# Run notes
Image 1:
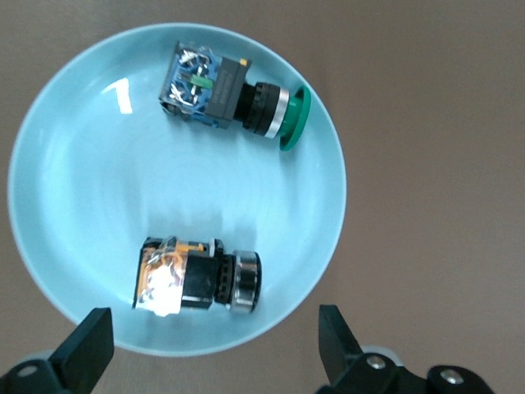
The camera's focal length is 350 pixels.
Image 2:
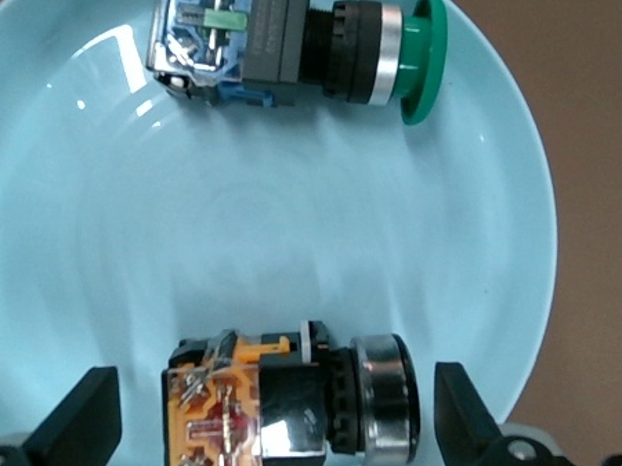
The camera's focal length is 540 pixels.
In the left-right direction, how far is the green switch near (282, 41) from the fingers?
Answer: 0.2 cm to the right
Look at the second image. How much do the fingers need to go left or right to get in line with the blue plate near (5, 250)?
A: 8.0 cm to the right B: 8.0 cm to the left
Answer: B: 8.0 cm to the left
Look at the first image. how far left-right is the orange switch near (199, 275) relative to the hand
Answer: 1.1 cm to the left
